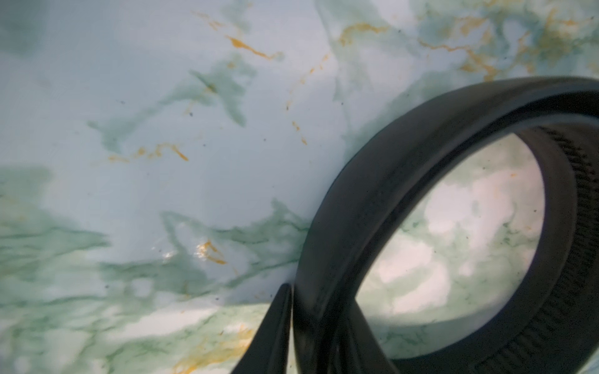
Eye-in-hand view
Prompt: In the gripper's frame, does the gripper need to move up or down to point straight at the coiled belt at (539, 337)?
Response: To aim directly at the coiled belt at (539, 337), the end effector must shift, in its own frame, down.

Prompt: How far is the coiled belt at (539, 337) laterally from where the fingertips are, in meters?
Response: Laterally, the coiled belt at (539, 337) lies away from the gripper tips by 0.141 m right.

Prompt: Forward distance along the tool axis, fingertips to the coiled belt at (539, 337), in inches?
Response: The gripper's remaining advance to be level with the coiled belt at (539, 337) is 0.4 in.

